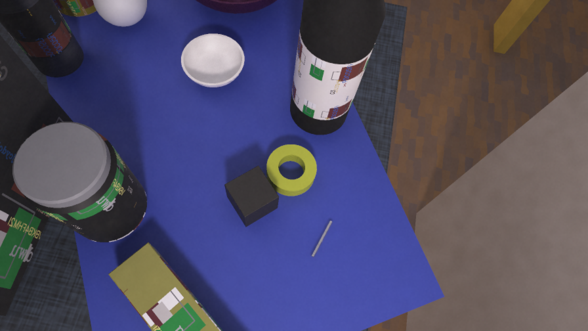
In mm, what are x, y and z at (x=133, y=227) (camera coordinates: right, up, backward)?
(-177, -68, -468)

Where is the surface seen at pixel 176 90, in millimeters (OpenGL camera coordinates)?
(-154, 97, -553)

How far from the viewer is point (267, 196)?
462 millimetres

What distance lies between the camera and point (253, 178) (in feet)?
1.537

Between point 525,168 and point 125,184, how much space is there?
74.6 cm

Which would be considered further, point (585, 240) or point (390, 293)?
point (585, 240)

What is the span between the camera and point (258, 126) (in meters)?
0.542

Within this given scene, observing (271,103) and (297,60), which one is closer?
(297,60)

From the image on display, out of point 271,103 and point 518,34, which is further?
point 518,34

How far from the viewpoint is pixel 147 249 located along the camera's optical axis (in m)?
0.435

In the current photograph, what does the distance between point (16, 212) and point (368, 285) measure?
372 millimetres

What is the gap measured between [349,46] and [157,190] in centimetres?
27.7

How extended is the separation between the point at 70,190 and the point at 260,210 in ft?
0.623

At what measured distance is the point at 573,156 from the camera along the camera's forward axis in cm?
69.4

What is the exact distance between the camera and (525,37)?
181.7cm

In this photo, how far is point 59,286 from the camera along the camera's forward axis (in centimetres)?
45.2

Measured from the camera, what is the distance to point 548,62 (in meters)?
1.775
